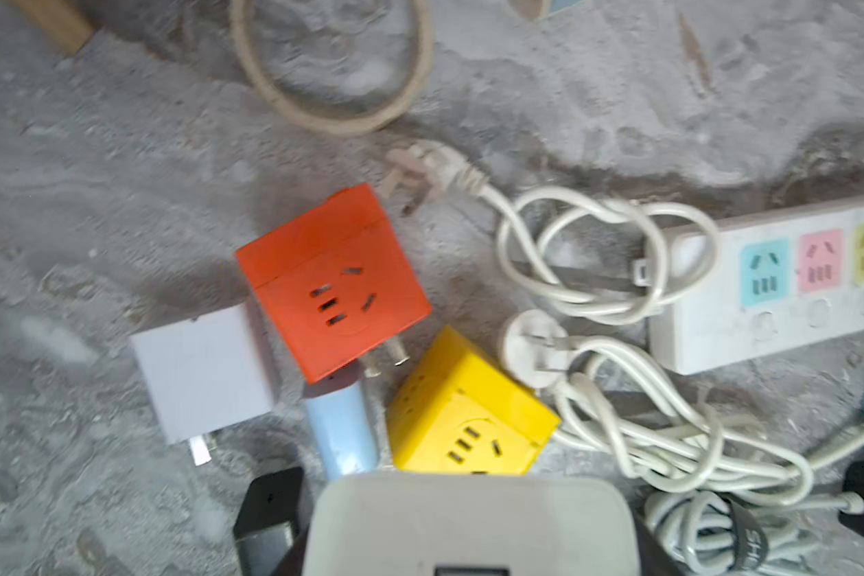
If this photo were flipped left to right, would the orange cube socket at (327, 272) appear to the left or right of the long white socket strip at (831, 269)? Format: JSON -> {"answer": "right"}
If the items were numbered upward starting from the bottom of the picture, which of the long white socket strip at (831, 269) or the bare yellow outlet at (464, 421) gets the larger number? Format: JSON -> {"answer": "the long white socket strip"}
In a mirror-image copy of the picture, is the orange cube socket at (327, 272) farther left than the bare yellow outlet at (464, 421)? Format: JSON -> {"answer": "no"}
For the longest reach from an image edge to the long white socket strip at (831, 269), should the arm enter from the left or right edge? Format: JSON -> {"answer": "left"}
